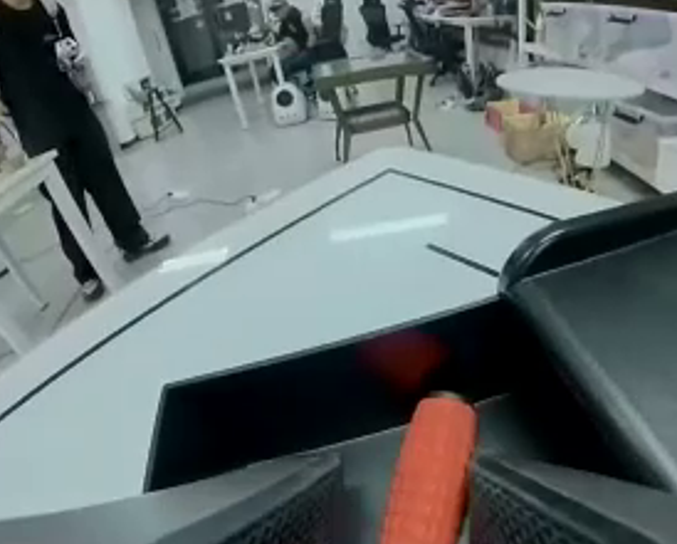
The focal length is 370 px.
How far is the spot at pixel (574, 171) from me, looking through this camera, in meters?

1.72

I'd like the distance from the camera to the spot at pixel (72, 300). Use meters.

1.90

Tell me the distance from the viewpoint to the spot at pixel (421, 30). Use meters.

3.96

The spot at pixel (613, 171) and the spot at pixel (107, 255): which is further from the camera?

spot at pixel (107, 255)

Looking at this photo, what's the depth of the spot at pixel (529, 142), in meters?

1.97

